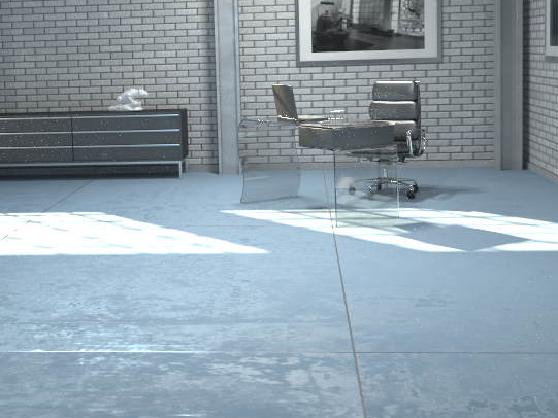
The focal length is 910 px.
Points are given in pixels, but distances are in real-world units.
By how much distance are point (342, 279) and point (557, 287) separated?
112 cm

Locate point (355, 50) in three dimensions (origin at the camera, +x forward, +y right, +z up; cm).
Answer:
(945, 79, 164)

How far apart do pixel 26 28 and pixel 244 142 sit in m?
3.31

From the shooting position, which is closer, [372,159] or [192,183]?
[372,159]

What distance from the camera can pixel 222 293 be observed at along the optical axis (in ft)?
16.2

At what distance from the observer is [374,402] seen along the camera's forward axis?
3455mm

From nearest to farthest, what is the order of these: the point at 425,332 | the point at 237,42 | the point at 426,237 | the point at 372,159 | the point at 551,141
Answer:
the point at 425,332, the point at 426,237, the point at 372,159, the point at 551,141, the point at 237,42

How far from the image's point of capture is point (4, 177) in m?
9.59

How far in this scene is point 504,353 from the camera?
397cm

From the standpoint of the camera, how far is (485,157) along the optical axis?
9.64 meters

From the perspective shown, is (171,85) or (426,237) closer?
(426,237)

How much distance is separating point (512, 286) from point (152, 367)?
2130mm

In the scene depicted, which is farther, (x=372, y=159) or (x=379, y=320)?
(x=372, y=159)

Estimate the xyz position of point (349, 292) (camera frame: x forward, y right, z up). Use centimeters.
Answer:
(492, 37, -44)

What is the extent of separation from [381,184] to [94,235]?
2128mm

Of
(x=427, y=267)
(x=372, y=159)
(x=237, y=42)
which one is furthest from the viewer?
(x=237, y=42)

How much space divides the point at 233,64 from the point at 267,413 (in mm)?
6369

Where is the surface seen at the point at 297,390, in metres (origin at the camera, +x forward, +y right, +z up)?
(3.57, 0.07, -0.69)

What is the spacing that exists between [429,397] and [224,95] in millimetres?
6268

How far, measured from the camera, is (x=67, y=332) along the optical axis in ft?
14.1

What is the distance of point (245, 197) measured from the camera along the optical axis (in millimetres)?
7732

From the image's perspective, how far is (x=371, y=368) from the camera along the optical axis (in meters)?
3.80

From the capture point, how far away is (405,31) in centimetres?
941
